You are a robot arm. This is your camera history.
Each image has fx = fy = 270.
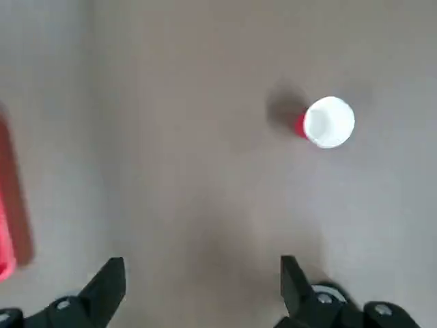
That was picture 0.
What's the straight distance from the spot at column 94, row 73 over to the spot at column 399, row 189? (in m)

approximately 0.601 m

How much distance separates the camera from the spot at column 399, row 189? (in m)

approximately 0.491 m

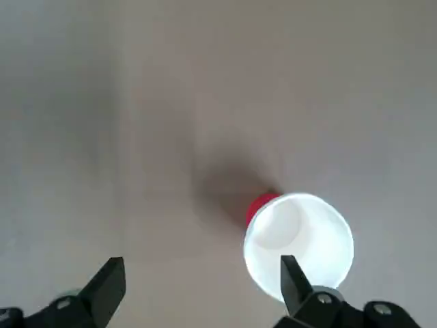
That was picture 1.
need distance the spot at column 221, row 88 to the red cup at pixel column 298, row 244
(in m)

approximately 0.165 m

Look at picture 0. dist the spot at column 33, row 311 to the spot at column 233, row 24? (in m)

approximately 0.667 m

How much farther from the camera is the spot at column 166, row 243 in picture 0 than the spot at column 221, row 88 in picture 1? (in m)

0.248 m

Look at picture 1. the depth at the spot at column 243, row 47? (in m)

approximately 0.256 m

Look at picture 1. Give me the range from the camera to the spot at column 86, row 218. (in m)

approximately 0.257 m

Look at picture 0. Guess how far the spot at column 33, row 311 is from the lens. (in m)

approximately 0.518 m

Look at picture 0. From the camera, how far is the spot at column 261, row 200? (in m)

approximately 0.495 m

